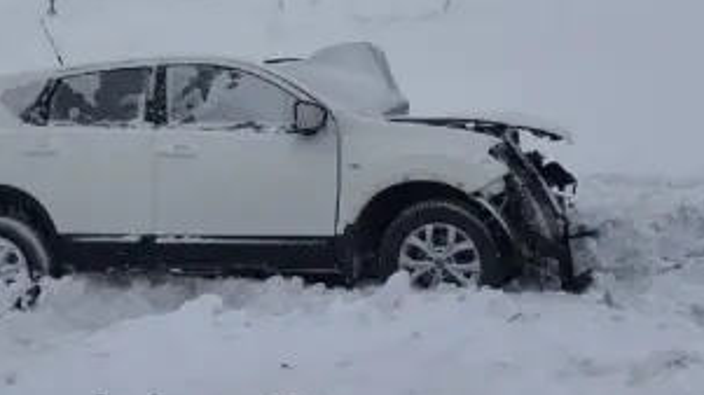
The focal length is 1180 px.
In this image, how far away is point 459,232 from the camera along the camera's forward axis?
6928 millimetres

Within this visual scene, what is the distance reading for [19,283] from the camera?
727 cm

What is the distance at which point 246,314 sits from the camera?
6.54m

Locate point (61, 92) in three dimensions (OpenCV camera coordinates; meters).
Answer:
(-1.87, -0.68, 7.61)

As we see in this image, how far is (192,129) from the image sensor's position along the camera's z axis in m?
7.31

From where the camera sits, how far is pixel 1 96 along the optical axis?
302 inches

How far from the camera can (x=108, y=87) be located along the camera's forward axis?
7541mm

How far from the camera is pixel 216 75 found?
7446 millimetres

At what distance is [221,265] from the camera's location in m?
7.31

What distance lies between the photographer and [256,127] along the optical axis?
7.24 metres
